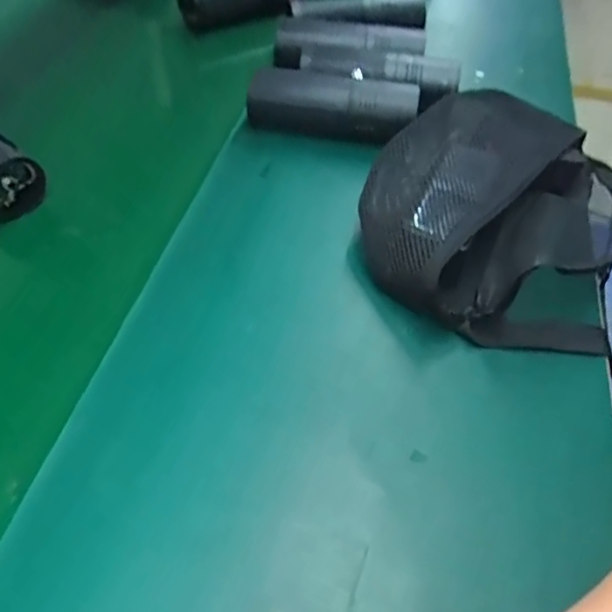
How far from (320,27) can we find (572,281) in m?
0.412

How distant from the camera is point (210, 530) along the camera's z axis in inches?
13.19

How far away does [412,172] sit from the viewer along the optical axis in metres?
0.486

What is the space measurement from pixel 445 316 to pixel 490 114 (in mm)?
196

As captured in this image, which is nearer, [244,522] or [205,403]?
[244,522]

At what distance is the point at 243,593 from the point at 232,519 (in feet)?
0.134

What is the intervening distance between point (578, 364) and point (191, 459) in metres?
0.282

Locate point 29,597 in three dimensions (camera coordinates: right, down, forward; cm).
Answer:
(-13.9, 14.6, 29.9)

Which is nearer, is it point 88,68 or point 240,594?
point 240,594

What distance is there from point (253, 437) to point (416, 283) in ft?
0.542

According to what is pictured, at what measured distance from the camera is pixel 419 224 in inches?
17.54

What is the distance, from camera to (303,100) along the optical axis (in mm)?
589

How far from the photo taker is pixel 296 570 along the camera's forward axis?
0.324 metres

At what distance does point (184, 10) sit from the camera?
0.751 meters

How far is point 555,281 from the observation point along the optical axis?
0.415 meters

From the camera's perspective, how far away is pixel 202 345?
0.429 metres

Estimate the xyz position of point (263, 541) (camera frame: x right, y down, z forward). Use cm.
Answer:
(-2.4, 13.2, 33.5)

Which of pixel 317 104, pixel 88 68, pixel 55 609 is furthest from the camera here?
pixel 88 68

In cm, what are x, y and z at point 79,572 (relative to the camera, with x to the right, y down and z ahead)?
(-11.7, 13.8, 30.9)

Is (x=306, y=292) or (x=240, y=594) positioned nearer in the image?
(x=240, y=594)

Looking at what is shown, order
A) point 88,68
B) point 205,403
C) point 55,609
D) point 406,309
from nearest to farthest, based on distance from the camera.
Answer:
point 55,609
point 205,403
point 406,309
point 88,68

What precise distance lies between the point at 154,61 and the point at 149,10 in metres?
0.073

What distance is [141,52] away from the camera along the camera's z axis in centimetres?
75.3
